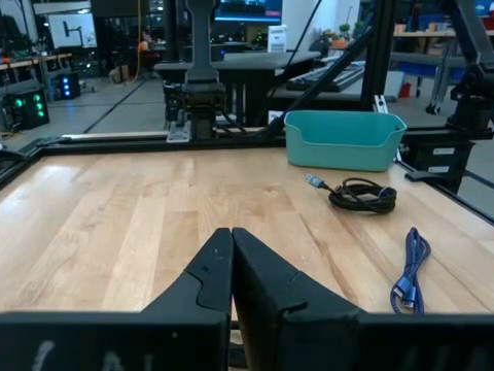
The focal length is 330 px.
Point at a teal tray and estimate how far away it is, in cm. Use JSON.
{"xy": [356, 149], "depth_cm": 57.4}
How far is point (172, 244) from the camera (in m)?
0.407
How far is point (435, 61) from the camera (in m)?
4.067
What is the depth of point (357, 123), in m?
0.666
